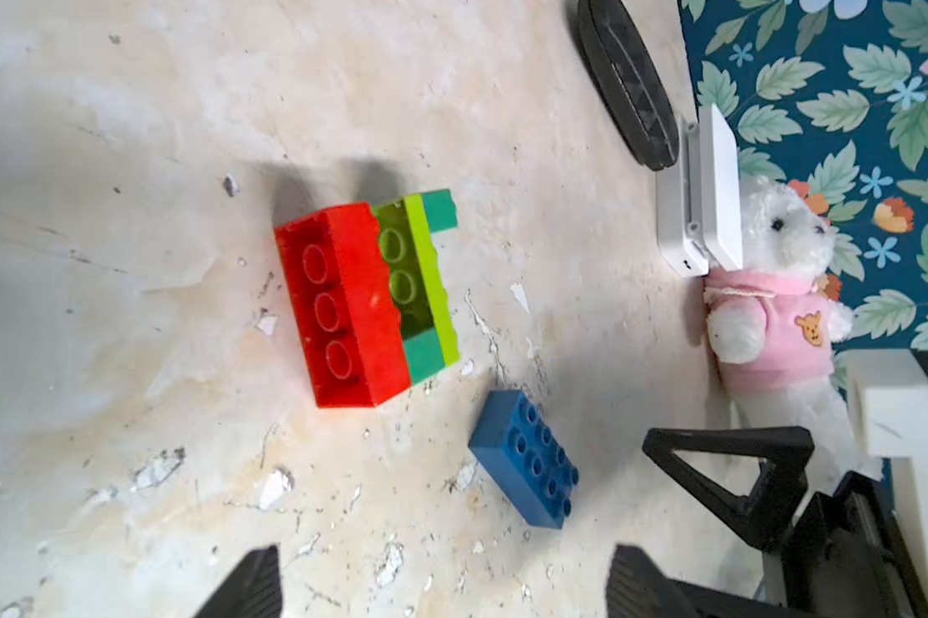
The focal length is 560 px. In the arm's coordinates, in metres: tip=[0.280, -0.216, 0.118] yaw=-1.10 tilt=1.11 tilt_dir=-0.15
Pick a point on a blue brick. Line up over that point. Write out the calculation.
Blue brick: pixel (517, 447)
Going straight down, the gripper lands at: (173, 534)
Offset right in the image ~ 0.137 m
Offset up in the image ~ 0.026 m
Image right, in the arm's axes = (cos(yaw), sin(yaw)) = (cos(-1.10), sin(-1.10)) = (0.454, -0.891)
Image up, in the arm's axes = (-sin(yaw), cos(yaw)) = (0.891, 0.454)
Move = offset right * image right + offset up * image up = 0.137 * (0.454, -0.891) + 0.026 * (0.891, 0.454) = (0.085, -0.110) m
Target = tip + move = (0.280, -0.216) + (0.085, -0.110) = (0.365, -0.326) m
Length of the move = sqrt(0.085**2 + (-0.110)**2) = 0.139 m
Lined up to begin with (within 0.02 m)? 0.139 >= 0.02, so no
